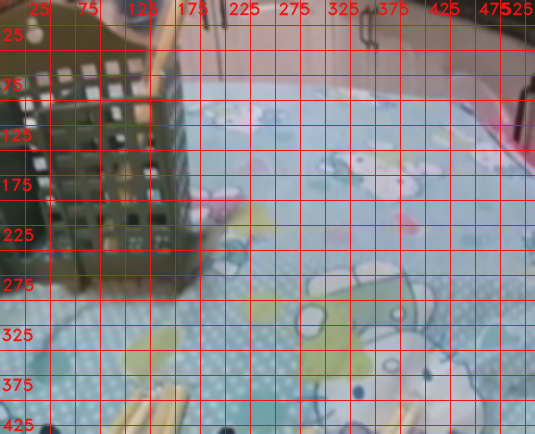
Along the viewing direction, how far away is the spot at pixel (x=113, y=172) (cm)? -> 22.0
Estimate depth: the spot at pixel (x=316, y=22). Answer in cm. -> 155.4
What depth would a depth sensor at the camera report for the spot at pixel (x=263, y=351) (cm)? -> 21.0
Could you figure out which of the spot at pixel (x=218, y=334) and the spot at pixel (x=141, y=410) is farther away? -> spot at pixel (x=218, y=334)
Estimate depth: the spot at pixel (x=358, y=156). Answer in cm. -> 42.0
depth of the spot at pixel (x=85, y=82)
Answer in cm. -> 26.3
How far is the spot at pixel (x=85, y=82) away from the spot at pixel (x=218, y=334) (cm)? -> 17.0
